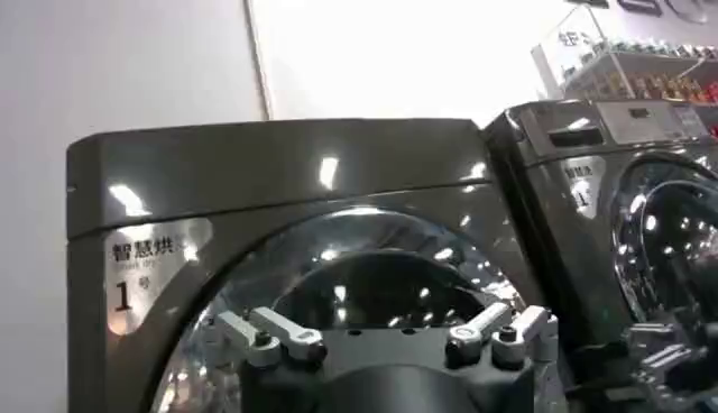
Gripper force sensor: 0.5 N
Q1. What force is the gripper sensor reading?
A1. 0.5 N

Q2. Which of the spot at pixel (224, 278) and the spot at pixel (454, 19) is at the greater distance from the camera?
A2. The spot at pixel (454, 19).

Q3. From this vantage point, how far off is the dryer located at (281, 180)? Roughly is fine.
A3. 50 cm.

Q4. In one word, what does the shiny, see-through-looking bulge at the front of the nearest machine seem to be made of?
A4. Glass

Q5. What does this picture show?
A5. A robot's gripper is in front of a dark, glossy front-loading laundry machine, with a similar machine to the right and shelves of small items behind it.

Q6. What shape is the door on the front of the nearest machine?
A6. The door is round.

